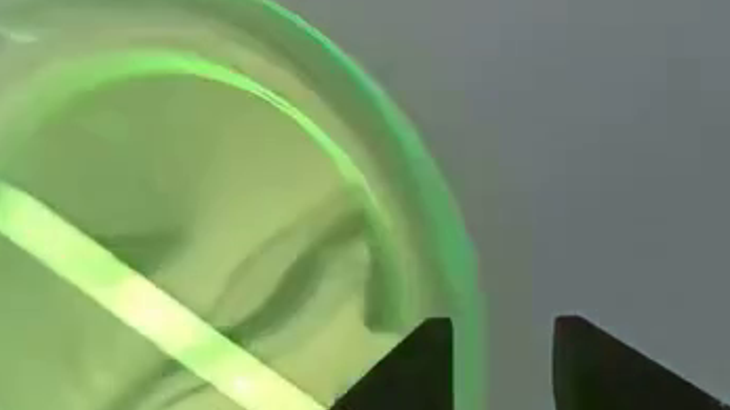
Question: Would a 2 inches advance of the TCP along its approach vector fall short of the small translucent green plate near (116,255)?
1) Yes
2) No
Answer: 2

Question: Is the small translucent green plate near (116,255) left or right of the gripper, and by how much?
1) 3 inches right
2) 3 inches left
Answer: 2

